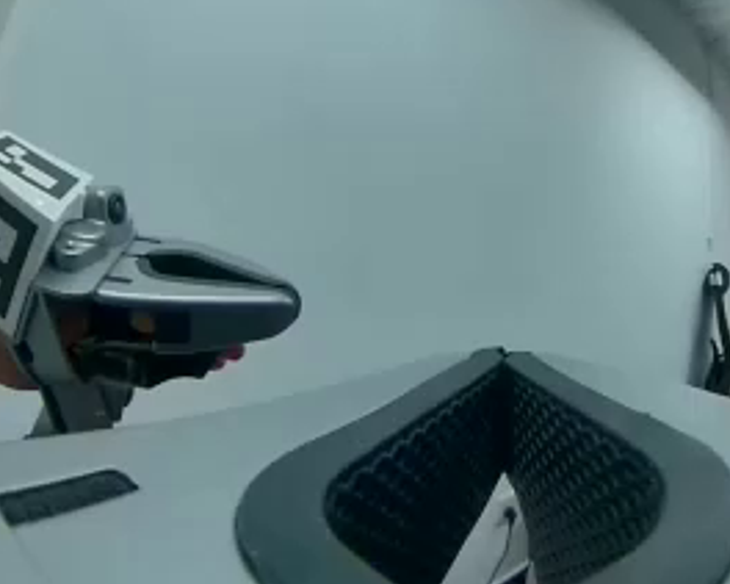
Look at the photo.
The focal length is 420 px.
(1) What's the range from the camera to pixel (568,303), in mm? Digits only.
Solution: 1244
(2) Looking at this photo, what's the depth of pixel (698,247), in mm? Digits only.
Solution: 1839
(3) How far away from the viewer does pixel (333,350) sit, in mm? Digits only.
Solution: 881
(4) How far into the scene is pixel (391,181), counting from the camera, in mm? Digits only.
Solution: 861
